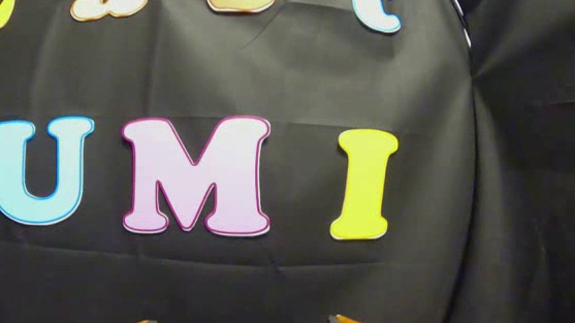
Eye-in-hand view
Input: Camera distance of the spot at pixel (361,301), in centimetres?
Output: Roughly 77.2 cm from the viewpoint.
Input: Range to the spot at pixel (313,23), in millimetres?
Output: Its depth is about 803 mm.
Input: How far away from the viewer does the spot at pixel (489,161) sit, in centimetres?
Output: I'd say 77.8 cm.
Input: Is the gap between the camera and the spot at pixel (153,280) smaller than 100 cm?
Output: yes
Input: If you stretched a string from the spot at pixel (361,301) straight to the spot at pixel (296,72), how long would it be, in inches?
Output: Somewhere around 26.2 in.
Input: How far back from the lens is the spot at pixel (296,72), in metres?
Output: Around 0.787 m.
